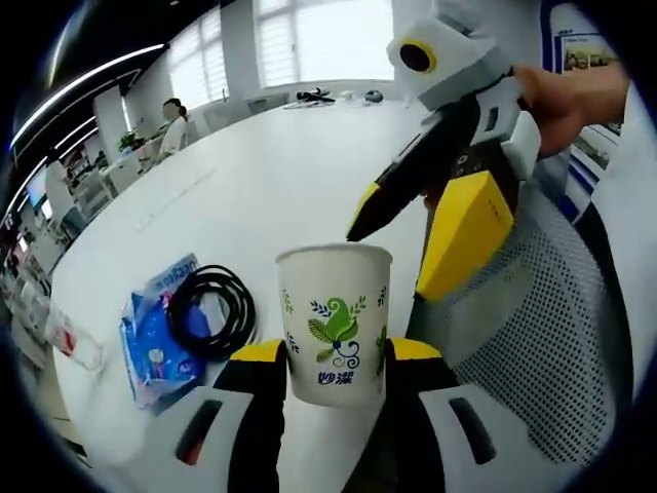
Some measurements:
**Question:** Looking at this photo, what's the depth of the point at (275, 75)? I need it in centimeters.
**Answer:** 213.5

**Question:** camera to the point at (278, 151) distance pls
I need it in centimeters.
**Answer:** 58.8

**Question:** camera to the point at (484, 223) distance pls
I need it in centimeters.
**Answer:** 6.0

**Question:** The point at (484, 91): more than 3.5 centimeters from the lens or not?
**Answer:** yep

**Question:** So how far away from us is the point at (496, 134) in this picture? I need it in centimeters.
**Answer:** 6.8

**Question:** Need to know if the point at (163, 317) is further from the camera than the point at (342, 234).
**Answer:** nope

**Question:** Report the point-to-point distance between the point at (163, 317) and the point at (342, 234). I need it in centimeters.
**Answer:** 26.8

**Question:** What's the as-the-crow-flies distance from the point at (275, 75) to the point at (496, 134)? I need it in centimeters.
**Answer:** 312.1

